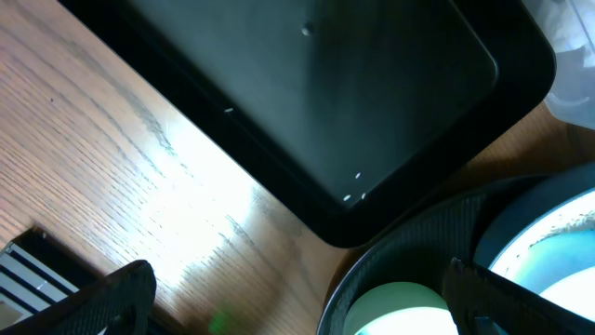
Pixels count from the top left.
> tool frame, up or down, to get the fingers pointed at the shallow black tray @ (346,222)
Down.
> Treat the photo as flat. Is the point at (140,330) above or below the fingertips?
Below.
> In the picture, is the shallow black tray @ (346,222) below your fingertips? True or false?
False.
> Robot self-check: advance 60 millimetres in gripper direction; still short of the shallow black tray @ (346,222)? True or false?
True.
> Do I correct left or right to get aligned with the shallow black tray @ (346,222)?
Right.
